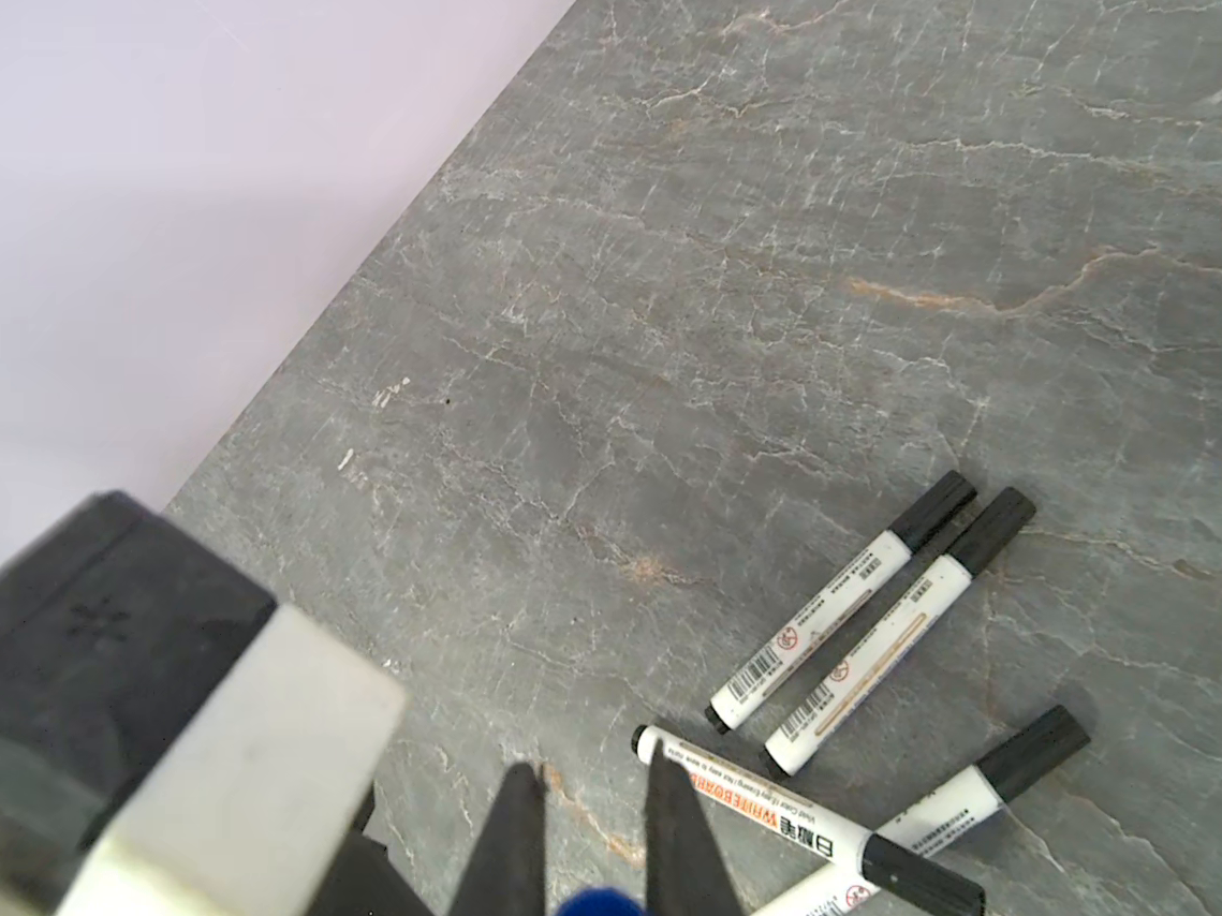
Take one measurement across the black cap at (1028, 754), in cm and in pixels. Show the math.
Actual span ≈ 3.3 cm
Opposite edges: (990, 782), (1076, 720)
Span in the image = sqrt((1076 - 990)^2 + (782 - 720)^2) = 106 px
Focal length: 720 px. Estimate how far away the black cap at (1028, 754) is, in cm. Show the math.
Distance = focal length * actual span / span in the image = 720 * 3.3 / 106 = 22.4 cm
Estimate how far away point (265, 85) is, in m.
0.570
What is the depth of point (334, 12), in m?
0.576
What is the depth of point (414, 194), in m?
0.666
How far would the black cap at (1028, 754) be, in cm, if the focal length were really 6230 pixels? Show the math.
Distance = focal length * actual span / span in the image = 6230 * 3.3 / 106 = 194.0 cm
